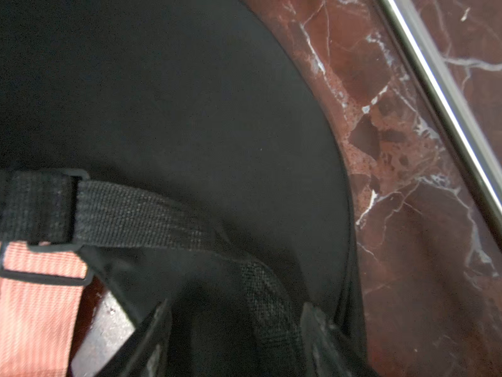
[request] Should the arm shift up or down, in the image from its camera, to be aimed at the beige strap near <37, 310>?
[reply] Down.
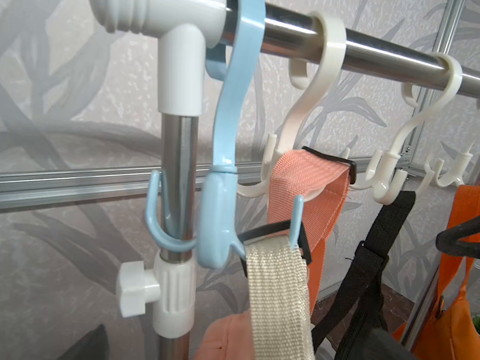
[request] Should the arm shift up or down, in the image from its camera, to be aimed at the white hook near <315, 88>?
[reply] Up.
